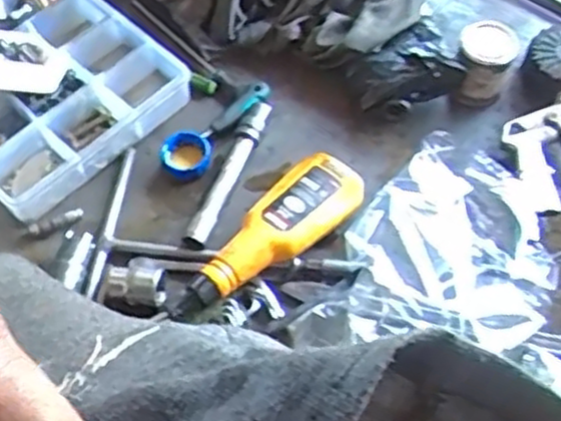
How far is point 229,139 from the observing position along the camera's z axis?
2.248 ft

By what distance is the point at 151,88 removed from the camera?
2.368 feet

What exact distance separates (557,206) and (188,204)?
30.9 centimetres

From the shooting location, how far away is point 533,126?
685mm

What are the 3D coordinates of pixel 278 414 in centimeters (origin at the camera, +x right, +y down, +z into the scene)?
(0.0, 5.5, 20.7)

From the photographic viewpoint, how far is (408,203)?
64.9 centimetres

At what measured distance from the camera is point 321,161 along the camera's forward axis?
0.644 meters

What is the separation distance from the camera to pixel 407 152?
67.0cm

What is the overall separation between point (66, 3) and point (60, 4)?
0.010 m

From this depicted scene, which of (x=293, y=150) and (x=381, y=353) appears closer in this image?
(x=381, y=353)

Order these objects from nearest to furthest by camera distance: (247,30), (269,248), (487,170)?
(269,248) < (487,170) < (247,30)

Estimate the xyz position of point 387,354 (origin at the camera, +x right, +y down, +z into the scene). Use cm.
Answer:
(2.8, 3.8, 20.4)

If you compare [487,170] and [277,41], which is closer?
[487,170]

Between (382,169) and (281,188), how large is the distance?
9.3cm

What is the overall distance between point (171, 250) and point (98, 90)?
0.163 metres

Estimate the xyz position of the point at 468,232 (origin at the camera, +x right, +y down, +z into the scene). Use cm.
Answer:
(15.6, 1.8, 64.3)

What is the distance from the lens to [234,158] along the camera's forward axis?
2.227 ft

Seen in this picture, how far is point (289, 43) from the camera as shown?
0.725 m

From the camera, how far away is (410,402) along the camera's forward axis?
0.756 ft

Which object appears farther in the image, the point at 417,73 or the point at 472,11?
the point at 472,11

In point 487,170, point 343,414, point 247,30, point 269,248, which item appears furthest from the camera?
point 247,30

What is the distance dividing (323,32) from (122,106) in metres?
0.192

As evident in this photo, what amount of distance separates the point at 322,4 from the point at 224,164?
0.178 meters
